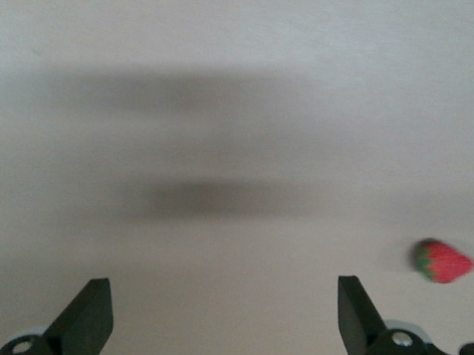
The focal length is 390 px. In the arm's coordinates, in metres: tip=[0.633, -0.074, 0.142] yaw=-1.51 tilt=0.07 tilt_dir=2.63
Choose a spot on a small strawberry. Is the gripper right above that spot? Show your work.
Small strawberry: pixel (441, 263)
Spot straight below the gripper: (242, 184)
Gap right in the image ≈ 0.157 m
Gap up in the image ≈ -0.063 m
Image right, in the arm's axes = (cos(yaw), sin(yaw)) = (cos(-1.51), sin(-1.51)) = (0.061, -0.998)
Image up, in the arm's axes = (-sin(yaw), cos(yaw)) = (0.998, 0.061)
Move = gap right × image right + gap up × image up = 0.157 × (0.061, -0.998) + (-0.063) × (0.998, 0.061) = (-0.053, -0.161) m
Goal = tip + move = (0.633, -0.074) + (-0.053, -0.161) = (0.580, -0.235) m
Distance to move = √((-0.053)² + (-0.161)²) = 0.169 m
Lined up (within 0.02 m)? 0.169 ≥ 0.02, so no
